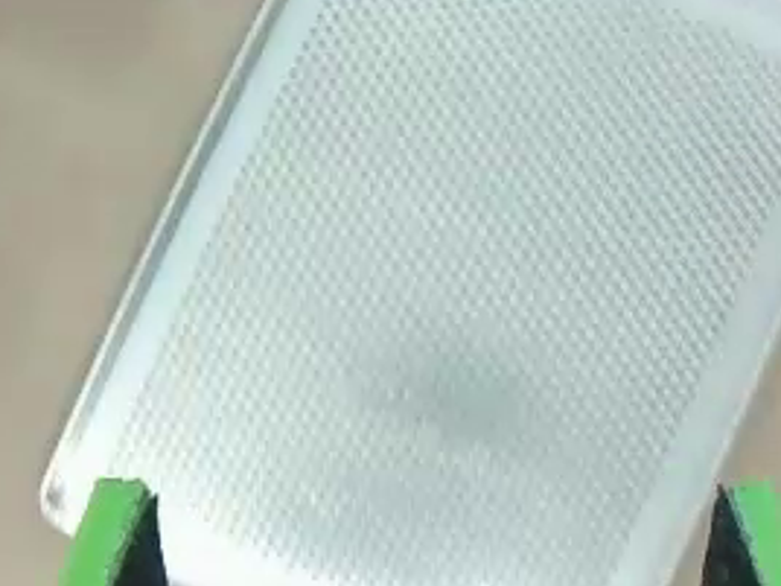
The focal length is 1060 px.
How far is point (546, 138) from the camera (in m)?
0.53
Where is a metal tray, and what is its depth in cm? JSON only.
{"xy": [467, 281], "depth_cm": 52.3}
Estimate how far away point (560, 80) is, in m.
0.53
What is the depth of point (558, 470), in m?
0.51
